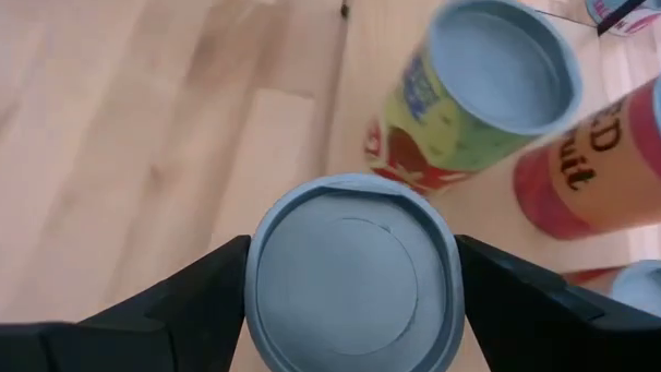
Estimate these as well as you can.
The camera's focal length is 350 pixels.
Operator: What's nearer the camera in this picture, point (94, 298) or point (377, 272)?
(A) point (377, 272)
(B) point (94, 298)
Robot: A
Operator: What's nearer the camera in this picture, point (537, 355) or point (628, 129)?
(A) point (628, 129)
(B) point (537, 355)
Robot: B
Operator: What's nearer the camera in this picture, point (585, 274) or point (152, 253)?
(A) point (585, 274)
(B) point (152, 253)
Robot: A
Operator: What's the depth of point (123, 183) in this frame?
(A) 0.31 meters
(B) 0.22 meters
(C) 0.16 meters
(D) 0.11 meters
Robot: B
